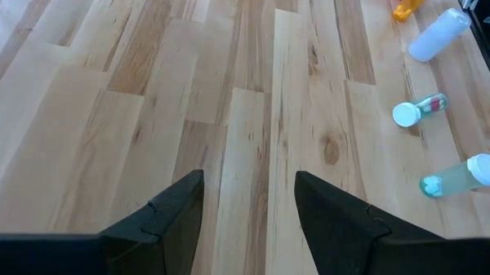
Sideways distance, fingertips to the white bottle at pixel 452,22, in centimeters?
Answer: 25.6 centimeters to the right
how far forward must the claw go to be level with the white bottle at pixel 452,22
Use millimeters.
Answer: about 247 millimeters
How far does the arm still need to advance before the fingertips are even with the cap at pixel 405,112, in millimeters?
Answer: about 191 millimeters
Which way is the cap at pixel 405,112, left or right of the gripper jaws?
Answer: right
